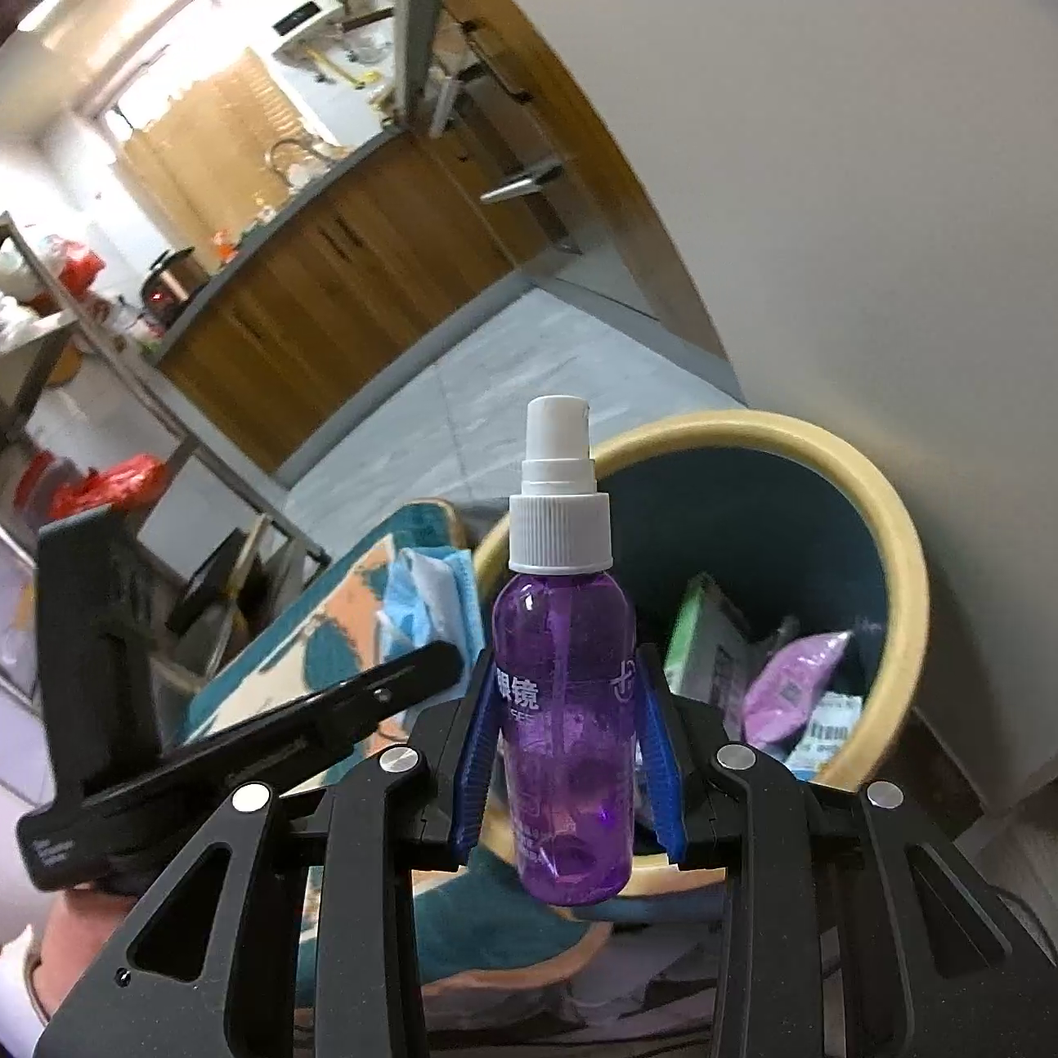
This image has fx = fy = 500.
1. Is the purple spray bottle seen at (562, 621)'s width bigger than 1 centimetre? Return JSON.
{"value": true}
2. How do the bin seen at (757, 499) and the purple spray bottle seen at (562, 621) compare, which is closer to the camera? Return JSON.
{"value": "purple spray bottle"}
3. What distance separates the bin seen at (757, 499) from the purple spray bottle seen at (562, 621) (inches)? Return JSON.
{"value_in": 8.9}
